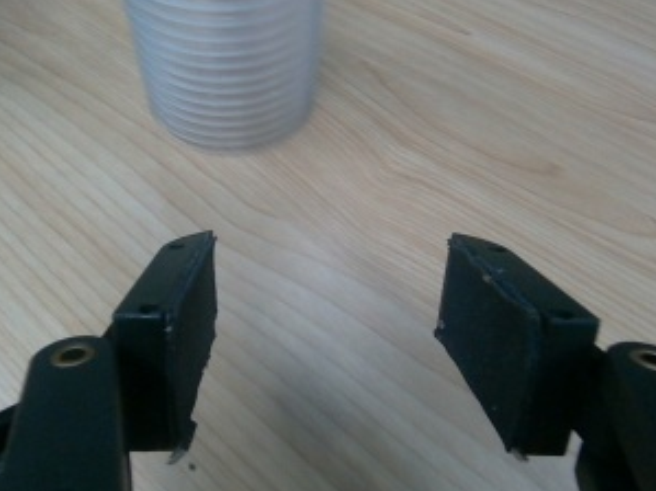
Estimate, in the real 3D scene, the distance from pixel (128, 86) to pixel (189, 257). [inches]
About 5.9 in.
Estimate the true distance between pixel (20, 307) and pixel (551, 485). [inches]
About 6.4 in.
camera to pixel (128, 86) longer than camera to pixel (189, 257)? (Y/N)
Y.
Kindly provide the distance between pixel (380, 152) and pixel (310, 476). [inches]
About 4.9 in.
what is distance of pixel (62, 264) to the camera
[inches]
About 5.9 in.
